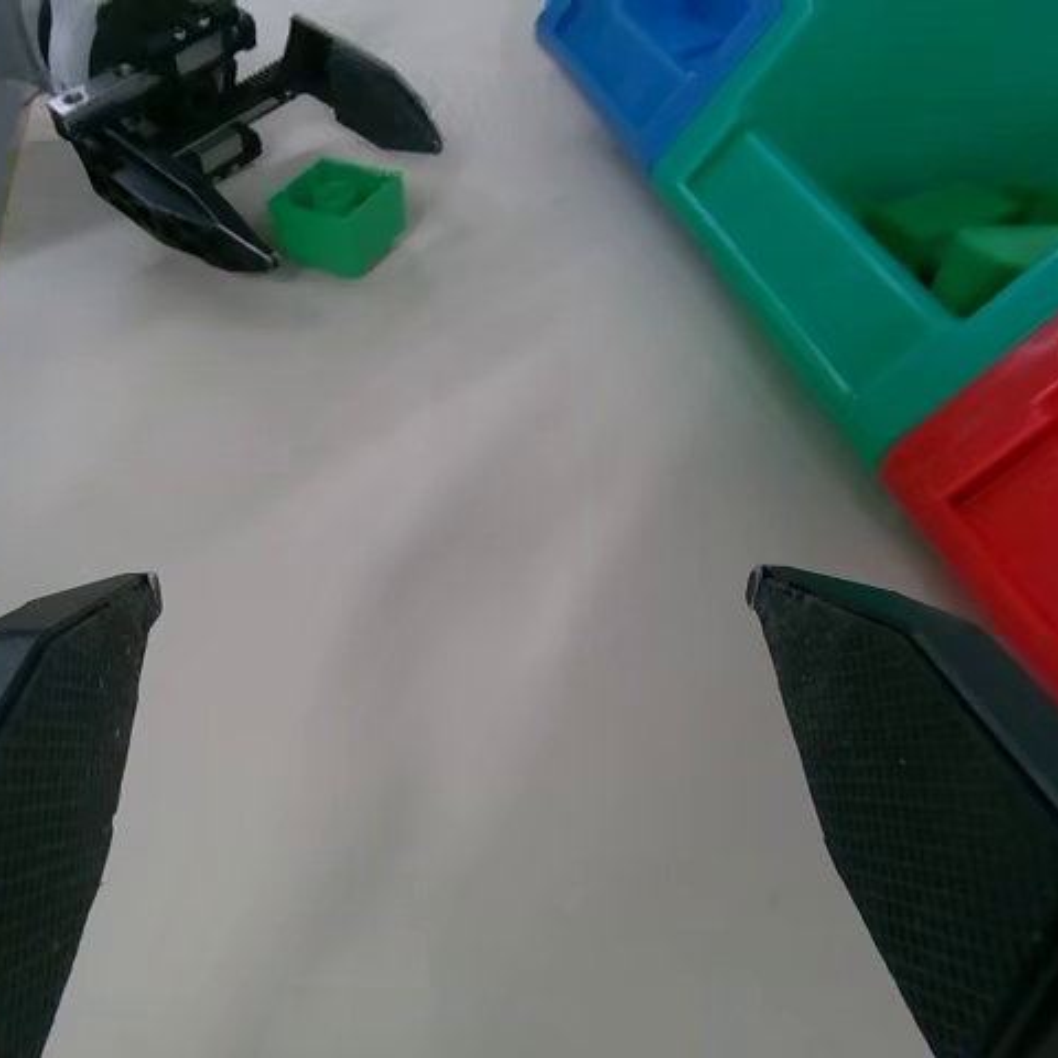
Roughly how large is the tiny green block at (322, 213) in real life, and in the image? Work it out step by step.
True span ≈ 4.5 cm
Endpoints: (269, 202), (403, 231)
Span in the image = √((403 - 269)² + (231 - 202)²) = 137 px
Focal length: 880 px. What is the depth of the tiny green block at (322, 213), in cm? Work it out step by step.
Depth = focal length × true span / span in the image = 880 × 4.5 / 137 = 28.9 cm
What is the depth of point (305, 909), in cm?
15.5
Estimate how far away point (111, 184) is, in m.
0.285
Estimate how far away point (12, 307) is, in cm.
29.5
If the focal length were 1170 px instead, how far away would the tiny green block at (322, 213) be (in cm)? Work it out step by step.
Depth = focal length × true span / span in the image = 1170 × 4.5 / 137 = 38.4 cm
